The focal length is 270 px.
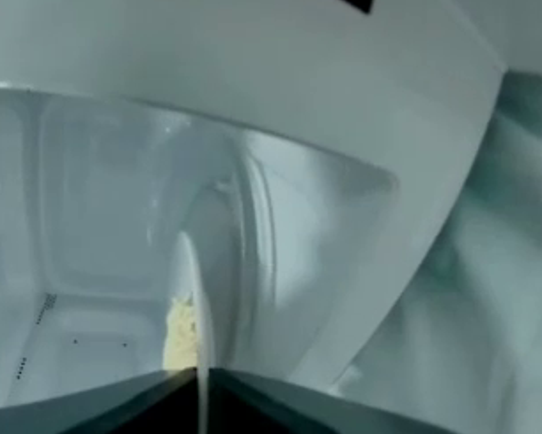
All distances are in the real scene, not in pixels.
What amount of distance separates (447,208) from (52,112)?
0.313 meters

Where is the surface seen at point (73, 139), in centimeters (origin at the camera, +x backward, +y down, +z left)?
(-22.5, -8.6, 20.1)

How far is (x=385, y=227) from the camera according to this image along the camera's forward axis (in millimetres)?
81

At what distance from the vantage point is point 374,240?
0.084m

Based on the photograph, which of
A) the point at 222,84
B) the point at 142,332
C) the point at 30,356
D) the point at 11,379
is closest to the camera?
the point at 222,84

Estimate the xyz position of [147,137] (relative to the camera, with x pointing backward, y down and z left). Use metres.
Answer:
(-0.261, -0.088, 0.129)

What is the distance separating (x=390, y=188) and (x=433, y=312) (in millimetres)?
50

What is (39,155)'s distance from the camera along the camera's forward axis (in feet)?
0.694

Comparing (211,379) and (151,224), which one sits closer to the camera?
(211,379)

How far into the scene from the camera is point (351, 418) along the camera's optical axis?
66 millimetres

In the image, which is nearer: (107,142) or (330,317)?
(330,317)

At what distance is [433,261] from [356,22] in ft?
0.267

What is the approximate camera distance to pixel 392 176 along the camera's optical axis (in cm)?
7.4

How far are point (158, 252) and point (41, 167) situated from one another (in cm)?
17.5

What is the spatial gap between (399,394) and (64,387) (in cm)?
31.2

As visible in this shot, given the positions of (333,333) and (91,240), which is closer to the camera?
(333,333)

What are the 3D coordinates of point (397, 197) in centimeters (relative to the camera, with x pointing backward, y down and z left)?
(-7.6, -0.6, -3.6)

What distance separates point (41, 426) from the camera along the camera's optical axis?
38mm

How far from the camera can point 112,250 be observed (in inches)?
11.60

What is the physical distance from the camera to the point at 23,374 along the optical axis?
18.3 centimetres

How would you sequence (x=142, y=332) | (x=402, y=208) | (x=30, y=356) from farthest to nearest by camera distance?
(x=142, y=332), (x=30, y=356), (x=402, y=208)

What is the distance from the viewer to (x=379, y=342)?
0.108 m

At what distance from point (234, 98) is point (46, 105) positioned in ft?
0.903
